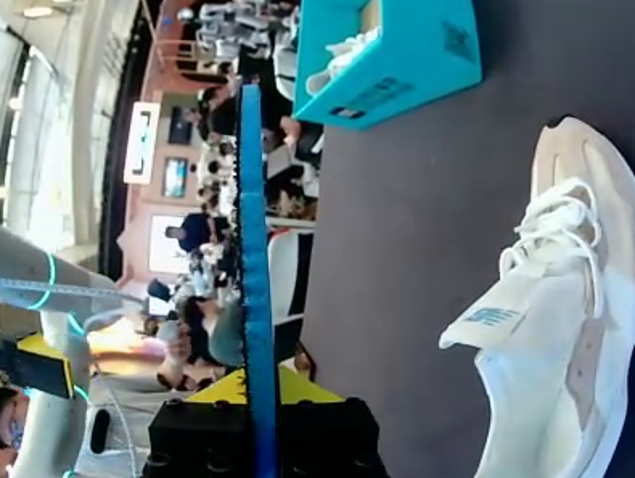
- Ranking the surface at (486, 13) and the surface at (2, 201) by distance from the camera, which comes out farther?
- the surface at (2, 201)
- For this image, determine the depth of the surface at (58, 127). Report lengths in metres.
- approximately 4.62 meters
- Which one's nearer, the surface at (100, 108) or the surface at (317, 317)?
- the surface at (317, 317)
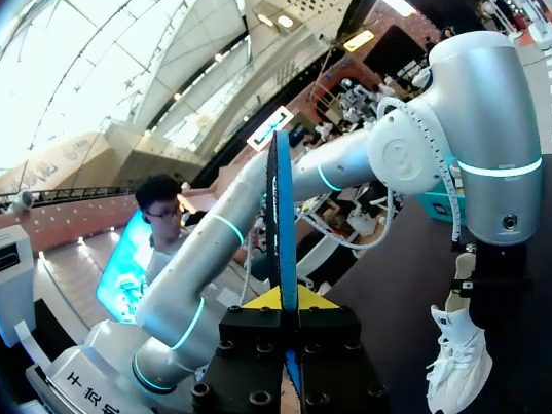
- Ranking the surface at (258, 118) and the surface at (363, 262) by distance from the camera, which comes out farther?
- the surface at (258, 118)
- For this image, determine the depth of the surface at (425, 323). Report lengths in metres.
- approximately 0.39 meters
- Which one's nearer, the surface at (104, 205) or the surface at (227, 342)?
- the surface at (227, 342)
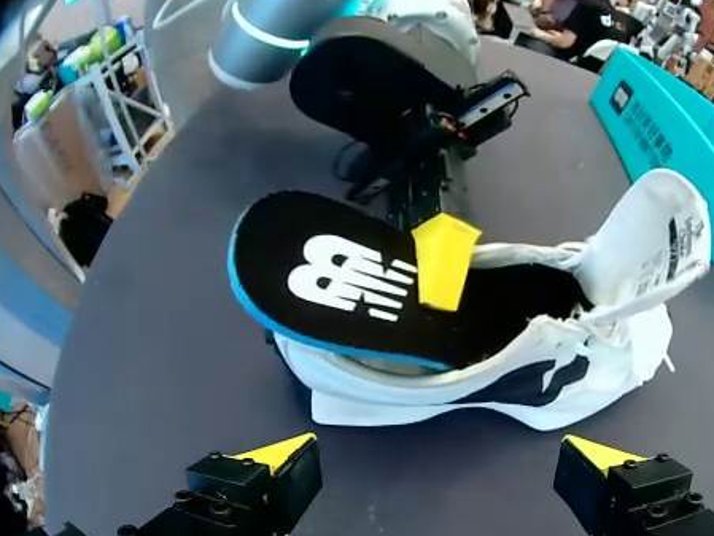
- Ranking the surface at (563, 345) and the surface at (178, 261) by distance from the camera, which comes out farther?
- the surface at (178, 261)
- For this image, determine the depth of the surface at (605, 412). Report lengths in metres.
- approximately 0.19 meters
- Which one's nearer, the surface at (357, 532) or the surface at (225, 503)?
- the surface at (225, 503)
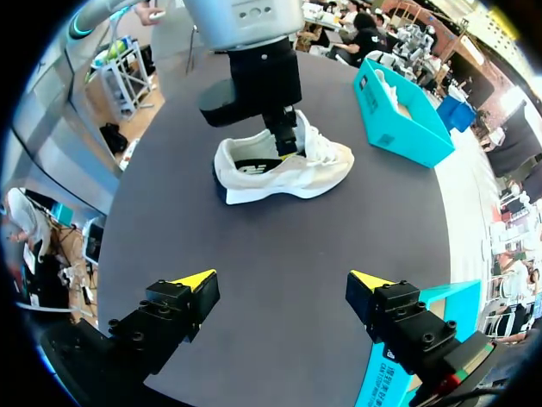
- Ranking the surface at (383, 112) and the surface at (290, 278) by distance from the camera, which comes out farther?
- the surface at (383, 112)
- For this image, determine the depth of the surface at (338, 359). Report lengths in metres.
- approximately 0.25 meters
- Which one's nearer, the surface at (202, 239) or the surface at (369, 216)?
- the surface at (202, 239)
